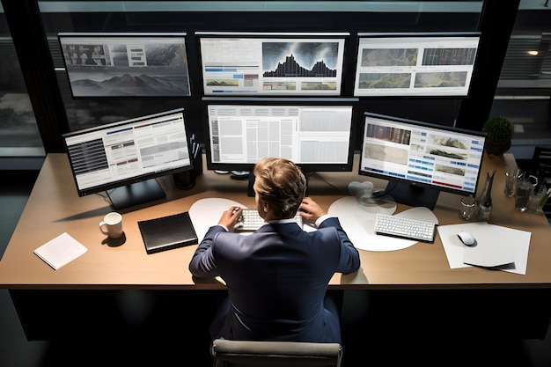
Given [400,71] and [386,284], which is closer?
[386,284]

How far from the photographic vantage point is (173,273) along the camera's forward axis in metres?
2.23

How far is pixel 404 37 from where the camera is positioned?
275 cm

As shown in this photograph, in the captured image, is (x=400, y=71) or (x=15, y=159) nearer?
(x=400, y=71)

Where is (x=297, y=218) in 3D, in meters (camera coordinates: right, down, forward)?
(0.10, 0.16, 2.44)

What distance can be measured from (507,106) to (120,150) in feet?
11.0

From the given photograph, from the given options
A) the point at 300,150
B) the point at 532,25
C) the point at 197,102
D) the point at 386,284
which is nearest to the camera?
the point at 386,284

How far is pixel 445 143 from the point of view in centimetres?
246

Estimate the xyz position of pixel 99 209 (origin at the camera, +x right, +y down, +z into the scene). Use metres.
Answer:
(-0.87, 0.13, 2.61)

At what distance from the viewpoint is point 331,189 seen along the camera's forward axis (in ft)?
9.01

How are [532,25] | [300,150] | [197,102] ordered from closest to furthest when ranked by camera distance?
[300,150] < [532,25] < [197,102]

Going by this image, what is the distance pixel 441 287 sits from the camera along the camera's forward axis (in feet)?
7.26

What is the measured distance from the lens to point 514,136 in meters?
4.10

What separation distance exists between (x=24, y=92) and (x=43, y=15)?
102 centimetres

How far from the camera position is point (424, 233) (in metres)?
2.43

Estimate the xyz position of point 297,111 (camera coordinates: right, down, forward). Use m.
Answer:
(0.10, -0.34, 2.52)

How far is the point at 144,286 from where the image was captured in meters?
2.18

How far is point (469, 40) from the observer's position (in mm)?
2771

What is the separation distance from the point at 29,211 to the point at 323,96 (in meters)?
1.61

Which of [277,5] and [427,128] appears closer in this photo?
[427,128]

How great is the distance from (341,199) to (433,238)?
0.50 m

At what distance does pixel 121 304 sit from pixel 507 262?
1.97m

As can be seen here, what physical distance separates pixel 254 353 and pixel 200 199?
3.93 ft
